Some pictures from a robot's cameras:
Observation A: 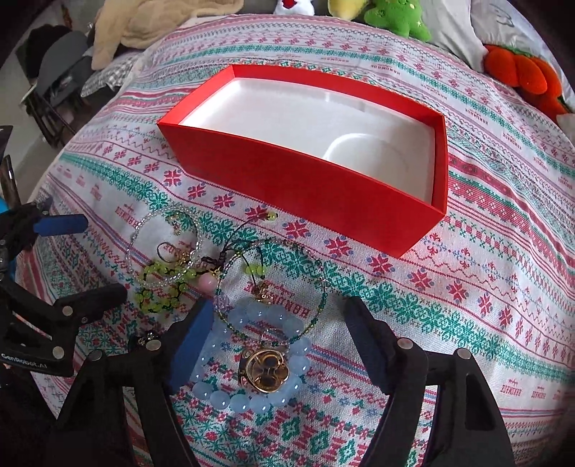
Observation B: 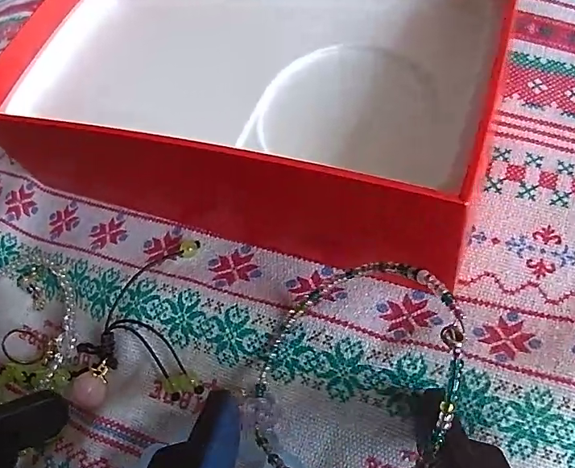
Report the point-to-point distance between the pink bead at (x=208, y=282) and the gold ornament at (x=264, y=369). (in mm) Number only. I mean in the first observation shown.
62

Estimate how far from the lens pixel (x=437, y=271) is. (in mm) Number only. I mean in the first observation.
121

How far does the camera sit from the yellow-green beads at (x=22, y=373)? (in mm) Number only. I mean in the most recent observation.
163

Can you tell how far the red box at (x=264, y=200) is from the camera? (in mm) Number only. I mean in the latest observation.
128

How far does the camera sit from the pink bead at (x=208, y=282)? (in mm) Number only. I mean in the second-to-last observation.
130

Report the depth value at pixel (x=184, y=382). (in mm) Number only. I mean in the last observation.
147

